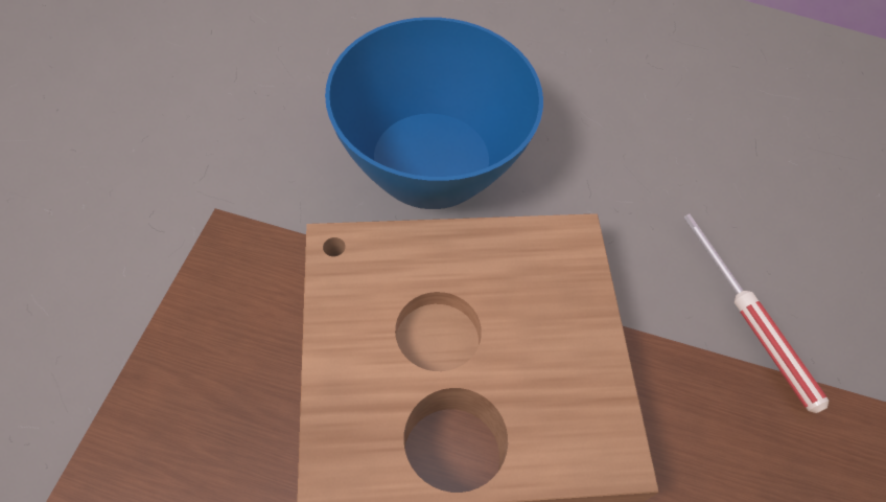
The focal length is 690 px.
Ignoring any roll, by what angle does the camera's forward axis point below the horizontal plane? About 59 degrees
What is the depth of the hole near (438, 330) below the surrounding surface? About 0.015 metres
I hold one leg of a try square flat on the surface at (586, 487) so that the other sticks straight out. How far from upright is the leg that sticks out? About 0 degrees
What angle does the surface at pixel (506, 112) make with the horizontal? About 67 degrees
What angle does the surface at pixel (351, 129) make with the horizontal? About 68 degrees
